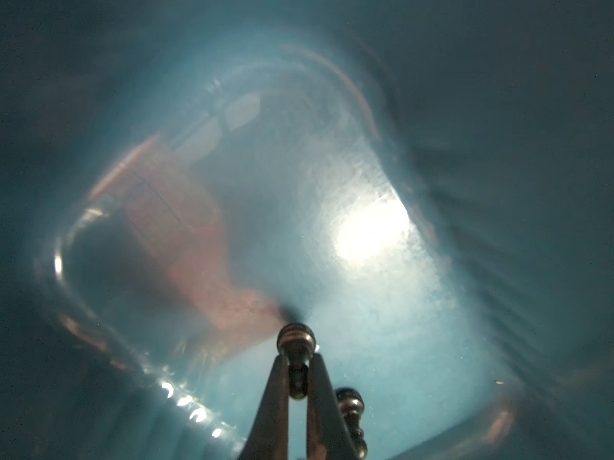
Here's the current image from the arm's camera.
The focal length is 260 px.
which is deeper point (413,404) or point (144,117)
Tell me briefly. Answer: Point (413,404) is deeper.
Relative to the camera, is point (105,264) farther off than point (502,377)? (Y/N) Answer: N
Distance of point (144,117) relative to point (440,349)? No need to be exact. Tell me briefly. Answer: About 15 cm.
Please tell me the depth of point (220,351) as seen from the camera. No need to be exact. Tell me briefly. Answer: 11 cm or so.
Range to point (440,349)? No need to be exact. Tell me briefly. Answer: Close to 12 cm.
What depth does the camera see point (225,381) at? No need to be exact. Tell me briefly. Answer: The depth is 12 cm.
